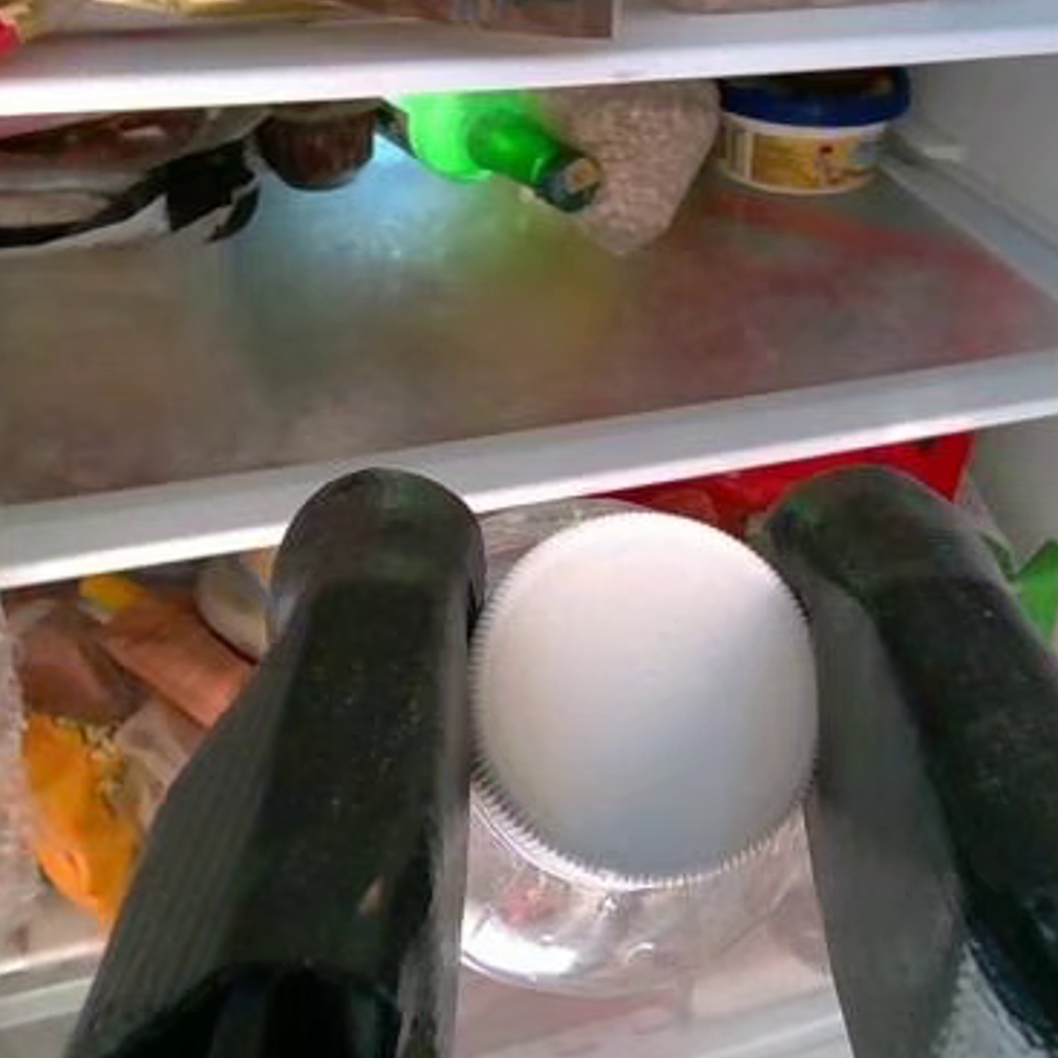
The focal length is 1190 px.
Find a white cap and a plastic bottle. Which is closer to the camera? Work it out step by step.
White cap: at (641, 655), depth: about 8.7 cm
Plastic bottle: at (468, 136), depth: about 61.0 cm
Compare the depths: 8.7 < 61.0
Answer: white cap
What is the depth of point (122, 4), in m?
0.260
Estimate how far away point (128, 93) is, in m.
0.277
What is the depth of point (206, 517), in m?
0.385
